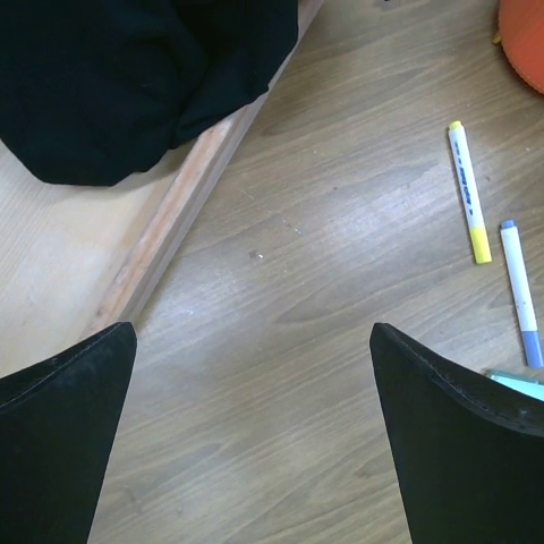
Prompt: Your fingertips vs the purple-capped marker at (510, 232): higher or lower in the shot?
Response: The fingertips are lower in the shot.

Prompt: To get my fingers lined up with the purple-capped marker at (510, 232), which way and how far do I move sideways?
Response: That's 20.6 centimetres right.

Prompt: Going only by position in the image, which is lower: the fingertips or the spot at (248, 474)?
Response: The spot at (248, 474) is lower in the image.

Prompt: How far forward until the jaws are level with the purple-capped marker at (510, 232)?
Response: That'd be 18.1 centimetres.

